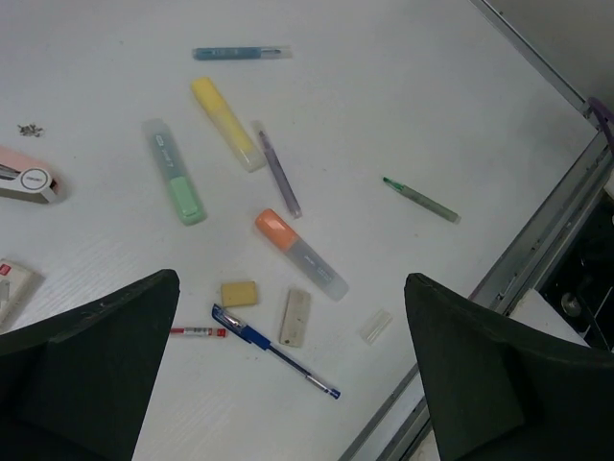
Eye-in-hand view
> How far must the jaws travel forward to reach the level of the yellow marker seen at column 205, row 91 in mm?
Close to 297 mm.
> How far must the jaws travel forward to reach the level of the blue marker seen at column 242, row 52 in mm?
Close to 371 mm.
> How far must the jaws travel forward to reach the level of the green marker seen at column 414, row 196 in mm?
Close to 240 mm.
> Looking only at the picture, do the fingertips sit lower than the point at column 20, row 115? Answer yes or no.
Yes.
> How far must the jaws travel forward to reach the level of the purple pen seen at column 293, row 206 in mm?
Close to 199 mm.
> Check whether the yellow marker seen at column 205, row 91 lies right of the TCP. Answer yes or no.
No.
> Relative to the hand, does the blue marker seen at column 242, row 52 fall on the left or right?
From what I can see, left.
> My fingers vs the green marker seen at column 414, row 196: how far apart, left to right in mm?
For the green marker seen at column 414, row 196: 137 mm to the right.
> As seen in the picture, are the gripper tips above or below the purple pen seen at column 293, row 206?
The gripper tips appear below the purple pen seen at column 293, row 206 in the picture.
